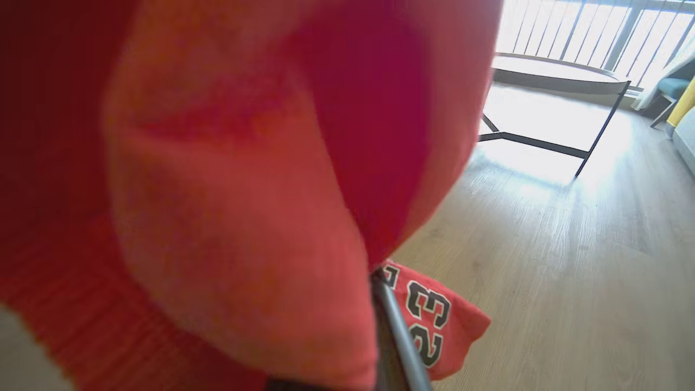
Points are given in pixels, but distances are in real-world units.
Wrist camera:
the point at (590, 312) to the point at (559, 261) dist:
7.0 in.
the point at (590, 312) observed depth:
26.3 in.
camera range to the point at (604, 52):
97.8 in.
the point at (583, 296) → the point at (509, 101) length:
79.6 in.
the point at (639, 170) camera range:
52.1 in.
